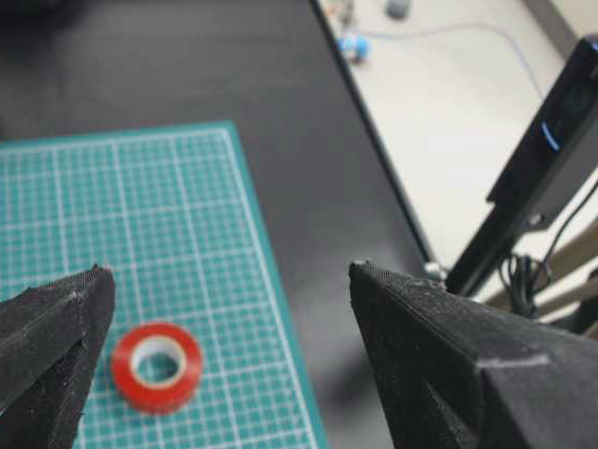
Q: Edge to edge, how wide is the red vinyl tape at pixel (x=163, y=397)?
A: around 6.1 centimetres
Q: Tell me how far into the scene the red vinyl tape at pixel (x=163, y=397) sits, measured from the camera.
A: around 44.9 centimetres
